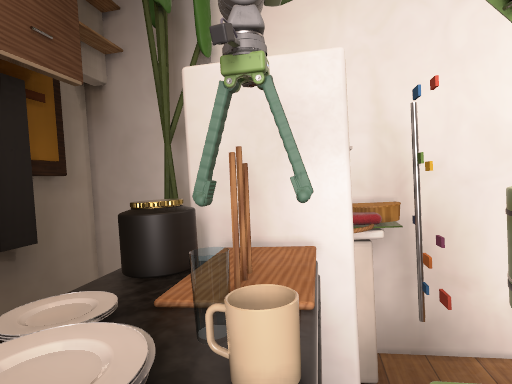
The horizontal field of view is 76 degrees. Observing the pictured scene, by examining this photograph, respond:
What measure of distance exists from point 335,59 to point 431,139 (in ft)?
3.827

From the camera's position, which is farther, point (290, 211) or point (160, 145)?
point (160, 145)

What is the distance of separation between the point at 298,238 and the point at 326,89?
1.791ft

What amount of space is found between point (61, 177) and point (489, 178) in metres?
2.694

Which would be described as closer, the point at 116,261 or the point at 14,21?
the point at 14,21

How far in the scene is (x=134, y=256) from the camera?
0.945 metres

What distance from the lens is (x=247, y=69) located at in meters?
0.482

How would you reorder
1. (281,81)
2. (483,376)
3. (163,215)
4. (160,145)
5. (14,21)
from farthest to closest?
(160,145)
(483,376)
(14,21)
(281,81)
(163,215)

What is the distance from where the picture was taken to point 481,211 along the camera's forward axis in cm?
195.7

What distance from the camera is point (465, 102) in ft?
6.384

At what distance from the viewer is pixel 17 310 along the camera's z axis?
0.682 metres

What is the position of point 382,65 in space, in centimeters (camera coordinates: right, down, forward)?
(78.6, -78.6, 202.4)

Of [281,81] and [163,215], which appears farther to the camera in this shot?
[281,81]

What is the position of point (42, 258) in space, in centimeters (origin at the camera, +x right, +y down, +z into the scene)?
(-130.2, 40.6, 198.5)

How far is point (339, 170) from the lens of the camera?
1.162 m

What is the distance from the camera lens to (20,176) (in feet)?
5.685

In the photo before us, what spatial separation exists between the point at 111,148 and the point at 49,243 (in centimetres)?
77.3

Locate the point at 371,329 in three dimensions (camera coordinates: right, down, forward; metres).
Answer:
(0.631, 0.752, 1.779)

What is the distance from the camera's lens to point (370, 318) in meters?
1.778

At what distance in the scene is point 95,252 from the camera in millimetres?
2452

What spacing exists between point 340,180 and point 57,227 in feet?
6.132

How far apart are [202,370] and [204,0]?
7.253 ft

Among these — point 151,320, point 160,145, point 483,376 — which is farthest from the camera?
point 160,145
